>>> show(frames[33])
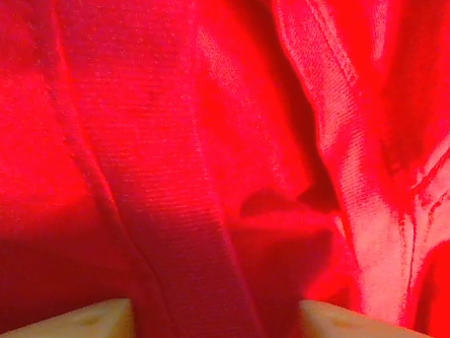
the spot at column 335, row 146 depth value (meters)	0.083
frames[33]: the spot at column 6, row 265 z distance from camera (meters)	0.081
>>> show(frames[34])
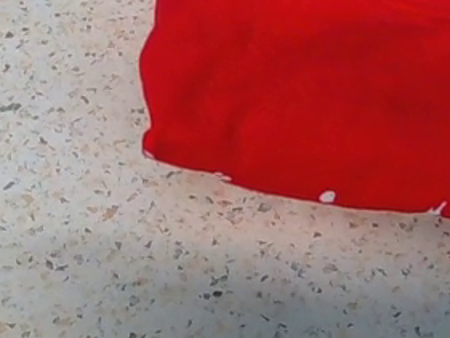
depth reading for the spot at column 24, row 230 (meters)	0.201
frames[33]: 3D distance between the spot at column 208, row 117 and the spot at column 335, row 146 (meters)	0.027
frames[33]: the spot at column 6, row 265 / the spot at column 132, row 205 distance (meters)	0.034
